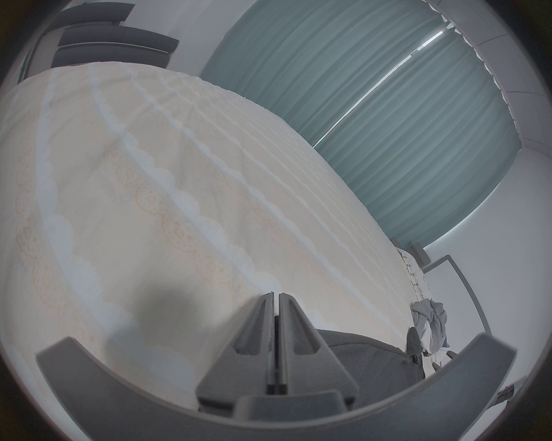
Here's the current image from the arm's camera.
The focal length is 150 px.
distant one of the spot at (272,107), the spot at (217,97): The spot at (272,107).
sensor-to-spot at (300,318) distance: 6.5 cm.
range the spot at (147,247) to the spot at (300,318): 8.9 cm.
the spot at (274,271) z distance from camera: 11.9 cm.
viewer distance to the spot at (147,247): 6.5 cm.
